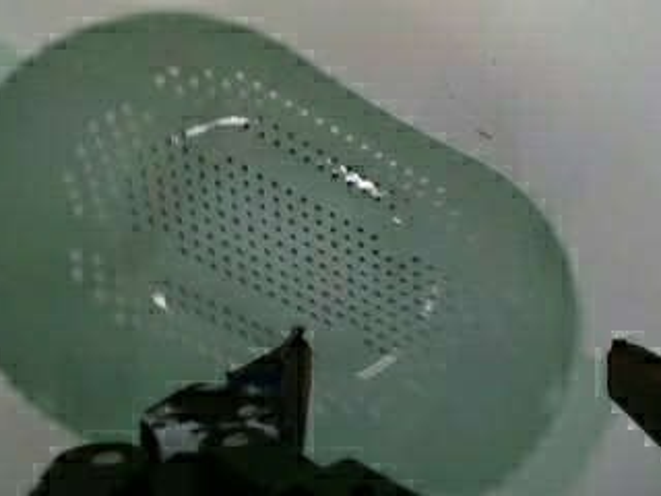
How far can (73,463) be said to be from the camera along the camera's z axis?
0.094 metres

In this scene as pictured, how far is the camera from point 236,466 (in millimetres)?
94

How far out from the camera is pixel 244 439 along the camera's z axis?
0.335ft

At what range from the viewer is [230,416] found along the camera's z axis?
0.112 m

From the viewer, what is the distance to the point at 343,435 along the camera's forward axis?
0.296 m
